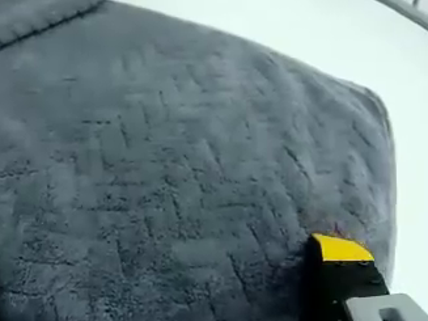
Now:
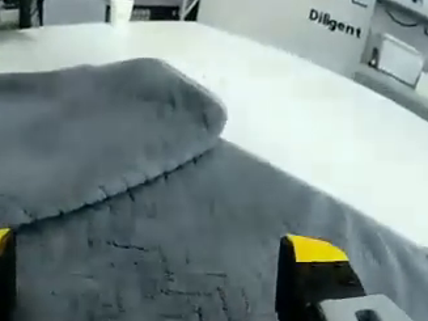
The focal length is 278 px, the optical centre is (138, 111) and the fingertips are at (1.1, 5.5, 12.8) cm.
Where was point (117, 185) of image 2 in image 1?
[8, 36]
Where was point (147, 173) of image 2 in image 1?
[34, 26]
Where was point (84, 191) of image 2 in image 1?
out of view
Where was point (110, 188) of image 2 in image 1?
[2, 38]
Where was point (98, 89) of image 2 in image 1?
out of view
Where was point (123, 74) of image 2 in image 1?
out of view
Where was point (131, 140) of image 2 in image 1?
[28, 10]
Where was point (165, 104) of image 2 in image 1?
out of view
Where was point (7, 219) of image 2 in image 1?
out of view
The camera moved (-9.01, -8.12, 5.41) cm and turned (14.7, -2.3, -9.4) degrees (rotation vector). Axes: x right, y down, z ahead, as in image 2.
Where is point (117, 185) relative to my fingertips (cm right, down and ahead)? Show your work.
In image 1: (8, 36)
Lens distortion: too large to triangulate
Depth ≈ 19.7 cm
Right of the camera ≈ -1.5 cm
Down from the camera ≈ 5.4 cm
Offset = (right, down, depth) − fingertips = (-1.5, 5.4, 19.7) − (1.1, 5.5, 12.8) = (-2.6, -0.1, 6.9) cm
Between the fingers? no
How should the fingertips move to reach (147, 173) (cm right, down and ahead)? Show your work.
In image 1: (34, 26)
Lens distortion: too large to triangulate
Depth ≈ 21.4 cm
Right of the camera = (x − centre x) × depth ÷ focal length = (147 − 138) × 21.4 ÷ 278 = 0.7 cm
Down from the camera = (y − centre y) × depth ÷ focal length = (173 − 111) × 21.4 ÷ 278 = 4.8 cm
Offset = (right, down, depth) − fingertips = (0.7, 4.8, 21.4) − (1.1, 5.5, 12.8) = (-0.4, -0.7, 8.6) cm
Between the fingers? no
